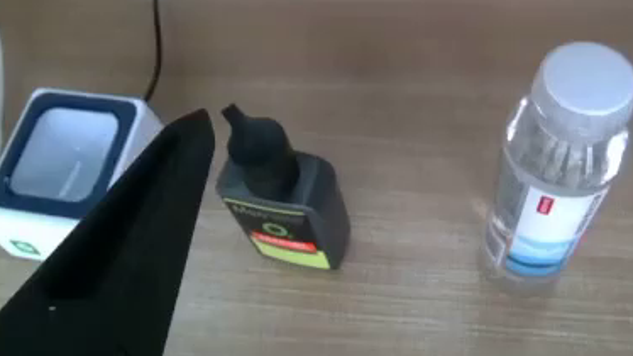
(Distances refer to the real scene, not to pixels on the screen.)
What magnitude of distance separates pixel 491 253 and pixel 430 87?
16.5 centimetres

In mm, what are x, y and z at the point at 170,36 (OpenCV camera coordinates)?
(-135, -133, 525)

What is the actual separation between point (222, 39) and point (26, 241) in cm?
23.0

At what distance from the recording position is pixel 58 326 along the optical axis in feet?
0.245

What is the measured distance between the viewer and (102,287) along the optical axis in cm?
8.2

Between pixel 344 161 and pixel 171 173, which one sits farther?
pixel 344 161

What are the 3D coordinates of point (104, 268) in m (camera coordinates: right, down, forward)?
(-0.031, 0.013, 0.087)

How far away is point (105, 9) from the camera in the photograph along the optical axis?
555 millimetres

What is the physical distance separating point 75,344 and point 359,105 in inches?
15.82

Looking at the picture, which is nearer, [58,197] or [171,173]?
[171,173]

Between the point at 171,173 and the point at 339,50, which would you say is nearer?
the point at 171,173

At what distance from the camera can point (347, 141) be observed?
44.6 cm

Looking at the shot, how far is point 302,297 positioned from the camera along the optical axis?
391mm

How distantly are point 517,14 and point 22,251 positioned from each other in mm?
447

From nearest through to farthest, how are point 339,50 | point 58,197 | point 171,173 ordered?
1. point 171,173
2. point 58,197
3. point 339,50

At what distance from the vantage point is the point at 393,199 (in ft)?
1.367

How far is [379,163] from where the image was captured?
0.432 m

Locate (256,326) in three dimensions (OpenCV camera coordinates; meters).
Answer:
(-0.040, 0.101, 0.386)

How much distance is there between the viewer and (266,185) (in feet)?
1.020

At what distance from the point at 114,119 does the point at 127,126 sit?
0.043 feet

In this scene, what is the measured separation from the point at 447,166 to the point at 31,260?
321mm

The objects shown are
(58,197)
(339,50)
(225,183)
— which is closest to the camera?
(225,183)

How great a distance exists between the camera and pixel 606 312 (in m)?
0.352
